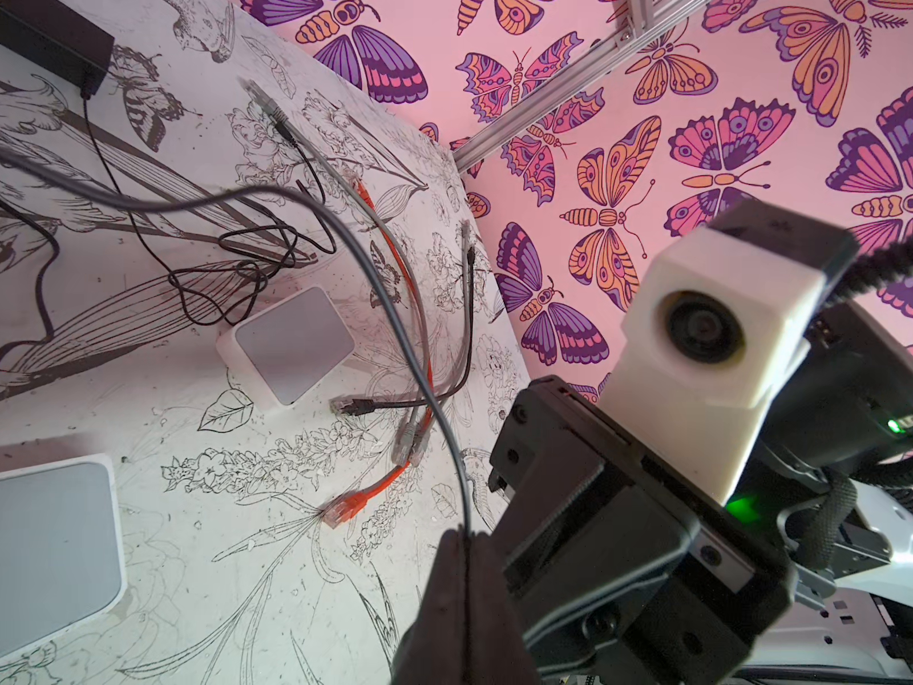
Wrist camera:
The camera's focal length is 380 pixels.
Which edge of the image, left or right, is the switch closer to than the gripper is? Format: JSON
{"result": "left"}
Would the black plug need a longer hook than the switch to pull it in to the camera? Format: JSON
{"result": "yes"}
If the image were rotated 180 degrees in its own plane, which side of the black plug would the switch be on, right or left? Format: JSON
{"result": "right"}
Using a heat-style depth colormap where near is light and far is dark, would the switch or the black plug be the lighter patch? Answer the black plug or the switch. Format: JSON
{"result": "the switch"}
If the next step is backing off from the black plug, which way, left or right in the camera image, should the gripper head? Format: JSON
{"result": "right"}
